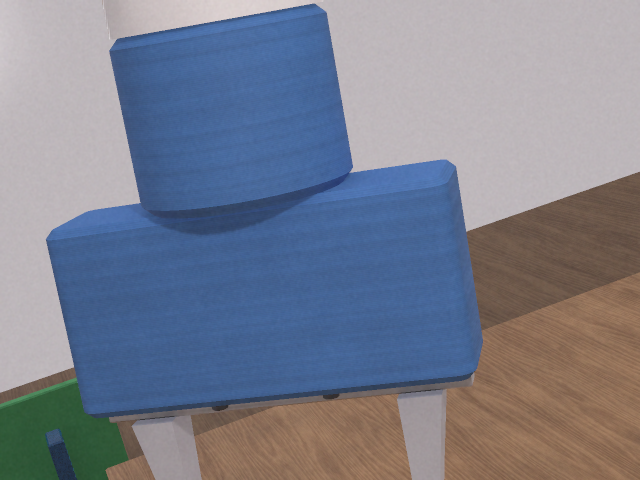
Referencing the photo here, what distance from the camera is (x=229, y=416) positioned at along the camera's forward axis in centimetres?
361.4

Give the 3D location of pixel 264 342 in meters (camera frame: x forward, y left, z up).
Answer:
(0.350, 0.016, -0.029)

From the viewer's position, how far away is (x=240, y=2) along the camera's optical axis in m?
0.320

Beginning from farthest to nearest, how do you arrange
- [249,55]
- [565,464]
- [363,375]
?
[565,464] → [363,375] → [249,55]

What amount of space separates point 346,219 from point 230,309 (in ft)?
0.143

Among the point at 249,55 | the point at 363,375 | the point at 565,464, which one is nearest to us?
the point at 249,55

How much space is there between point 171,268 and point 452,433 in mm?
614

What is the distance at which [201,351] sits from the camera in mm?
354

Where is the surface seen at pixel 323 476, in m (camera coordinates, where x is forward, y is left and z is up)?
(0.918, -0.003, -0.178)

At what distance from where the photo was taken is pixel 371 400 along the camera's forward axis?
3.411 ft

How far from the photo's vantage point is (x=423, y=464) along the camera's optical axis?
36.1 cm

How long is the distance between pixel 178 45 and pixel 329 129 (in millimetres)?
48

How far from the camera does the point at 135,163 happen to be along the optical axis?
0.346 metres

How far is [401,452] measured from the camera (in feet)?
3.027

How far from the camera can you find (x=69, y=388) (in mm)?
3164

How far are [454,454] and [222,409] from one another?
560 mm

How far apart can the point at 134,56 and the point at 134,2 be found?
14 mm

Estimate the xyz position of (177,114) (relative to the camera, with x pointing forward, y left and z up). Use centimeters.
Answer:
(32.6, 3.8, 3.3)

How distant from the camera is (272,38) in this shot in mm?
324

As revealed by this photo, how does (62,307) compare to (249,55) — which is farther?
(62,307)

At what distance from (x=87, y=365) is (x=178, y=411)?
0.106 feet

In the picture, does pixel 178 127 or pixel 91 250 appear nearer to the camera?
pixel 178 127
